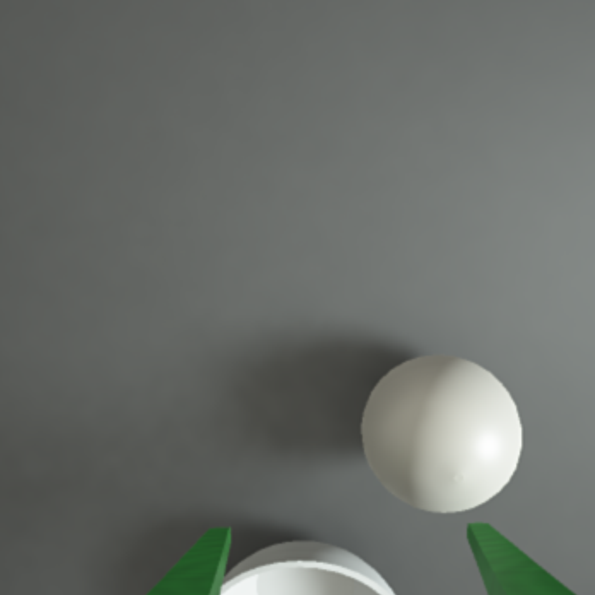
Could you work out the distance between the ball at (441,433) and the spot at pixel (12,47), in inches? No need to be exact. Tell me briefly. distance from the ball at (441,433) to the spot at pixel (12,47) is roughly 7in
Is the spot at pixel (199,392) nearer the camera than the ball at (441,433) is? no
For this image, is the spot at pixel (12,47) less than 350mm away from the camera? yes
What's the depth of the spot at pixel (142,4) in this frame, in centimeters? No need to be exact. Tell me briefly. The z-distance from the camera to the spot at pixel (142,4) is 17cm.
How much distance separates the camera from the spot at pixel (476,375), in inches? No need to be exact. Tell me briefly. The estimated depth of the spot at pixel (476,375) from the camera is 6in.
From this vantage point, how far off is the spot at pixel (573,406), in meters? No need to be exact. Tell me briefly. The depth of the spot at pixel (573,406) is 0.20m.
